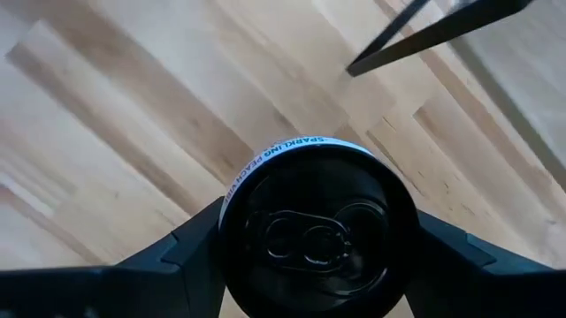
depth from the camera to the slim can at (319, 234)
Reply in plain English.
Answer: Along the camera's viewing axis, the slim can at (319, 234) is 8.0cm out.
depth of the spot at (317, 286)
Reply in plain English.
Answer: Along the camera's viewing axis, the spot at (317, 286) is 8.1cm out.
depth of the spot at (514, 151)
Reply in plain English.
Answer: Along the camera's viewing axis, the spot at (514, 151) is 30.2cm out.
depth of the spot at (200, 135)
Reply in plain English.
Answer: Along the camera's viewing axis, the spot at (200, 135) is 26.7cm out.
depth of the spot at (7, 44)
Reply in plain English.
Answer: Along the camera's viewing axis, the spot at (7, 44) is 24.0cm out.
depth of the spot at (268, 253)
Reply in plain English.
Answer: Along the camera's viewing axis, the spot at (268, 253) is 7.9cm out.
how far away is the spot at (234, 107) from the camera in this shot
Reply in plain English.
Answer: The camera sees the spot at (234, 107) at a depth of 26.7cm.
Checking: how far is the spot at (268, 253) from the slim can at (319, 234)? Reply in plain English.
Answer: As the crow flies, the spot at (268, 253) to the slim can at (319, 234) is 1.5cm.
